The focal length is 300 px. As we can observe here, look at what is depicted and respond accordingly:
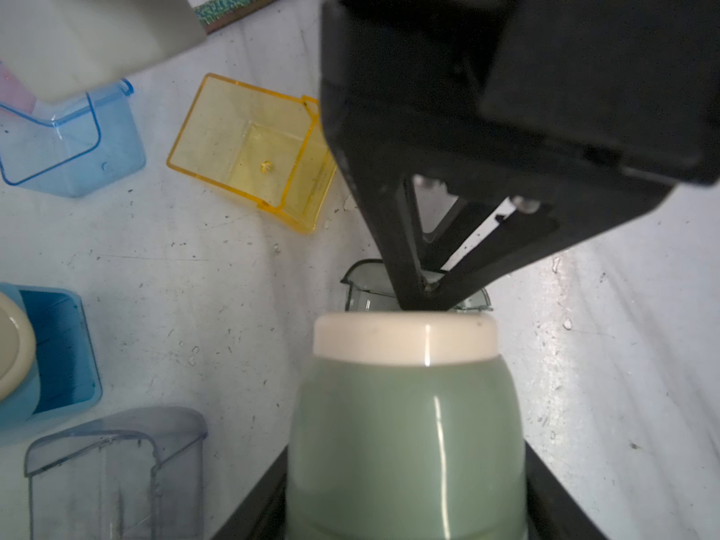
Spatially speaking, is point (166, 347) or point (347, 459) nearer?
point (347, 459)

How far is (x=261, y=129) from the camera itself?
16.4 cm

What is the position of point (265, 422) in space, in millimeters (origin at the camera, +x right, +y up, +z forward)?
(-42, -65, 144)

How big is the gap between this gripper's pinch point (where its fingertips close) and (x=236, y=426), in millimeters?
87

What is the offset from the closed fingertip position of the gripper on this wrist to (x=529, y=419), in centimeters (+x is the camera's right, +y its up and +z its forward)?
(6.2, -1.0, 2.9)

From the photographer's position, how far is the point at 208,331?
6.12 inches

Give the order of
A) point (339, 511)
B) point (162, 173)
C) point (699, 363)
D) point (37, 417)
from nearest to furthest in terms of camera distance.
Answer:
point (339, 511) → point (699, 363) → point (37, 417) → point (162, 173)

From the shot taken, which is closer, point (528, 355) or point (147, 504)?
point (528, 355)

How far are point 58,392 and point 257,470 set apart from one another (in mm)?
98

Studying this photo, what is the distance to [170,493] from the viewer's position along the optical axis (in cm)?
14.8

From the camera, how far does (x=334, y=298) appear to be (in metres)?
0.15

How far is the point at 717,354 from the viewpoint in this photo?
11.1 cm

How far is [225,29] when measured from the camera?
177mm

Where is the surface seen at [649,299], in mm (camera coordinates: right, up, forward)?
(128, -12, 119)

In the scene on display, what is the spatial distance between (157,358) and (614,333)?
211mm

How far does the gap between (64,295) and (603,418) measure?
0.25 m

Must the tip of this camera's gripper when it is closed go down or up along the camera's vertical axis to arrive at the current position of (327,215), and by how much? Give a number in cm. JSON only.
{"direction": "up", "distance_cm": 7.6}

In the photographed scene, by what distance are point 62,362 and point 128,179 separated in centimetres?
8.8

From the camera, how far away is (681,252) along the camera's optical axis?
0.12 metres

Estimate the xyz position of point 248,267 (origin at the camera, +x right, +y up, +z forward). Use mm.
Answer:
(-53, 1, 156)

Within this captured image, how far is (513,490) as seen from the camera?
5.8 centimetres

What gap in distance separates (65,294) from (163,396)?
6.8cm

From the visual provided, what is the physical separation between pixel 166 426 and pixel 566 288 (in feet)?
0.64

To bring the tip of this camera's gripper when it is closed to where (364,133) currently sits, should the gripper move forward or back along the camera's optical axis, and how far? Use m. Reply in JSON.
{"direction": "back", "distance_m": 0.046}

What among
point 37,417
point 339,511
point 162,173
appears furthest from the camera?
point 162,173

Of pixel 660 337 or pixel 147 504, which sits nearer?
pixel 660 337

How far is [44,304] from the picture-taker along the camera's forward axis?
0.16m
